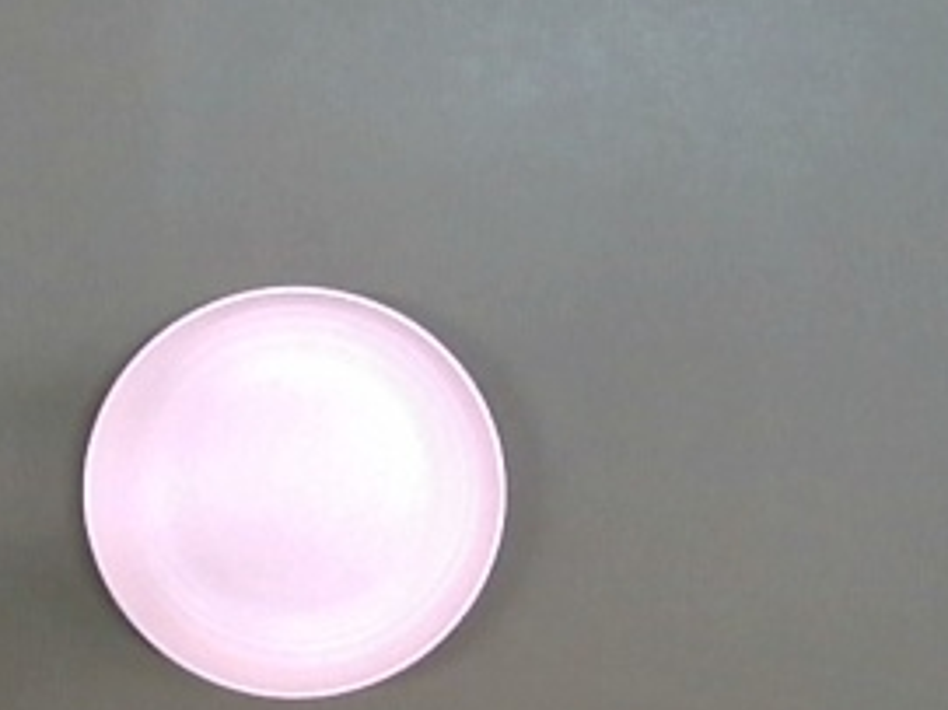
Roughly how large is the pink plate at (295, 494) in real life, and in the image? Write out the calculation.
Real size ≈ 19.9 cm
Edge pixels: (82, 493), (505, 493)
Size in the image = 505 - 82 = 423 px
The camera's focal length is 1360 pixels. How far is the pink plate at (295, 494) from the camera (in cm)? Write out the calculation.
Distance from the camera = focal length * real size / size in the image = 1360 * 19.9 / 423 = 64.0 cm
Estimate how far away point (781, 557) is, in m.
0.68
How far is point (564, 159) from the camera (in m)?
0.64
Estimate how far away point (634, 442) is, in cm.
66.4
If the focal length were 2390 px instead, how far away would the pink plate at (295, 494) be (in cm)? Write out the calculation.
Distance from the camera = focal length * real size / size in the image = 2390 * 19.9 / 423 = 112.4 cm
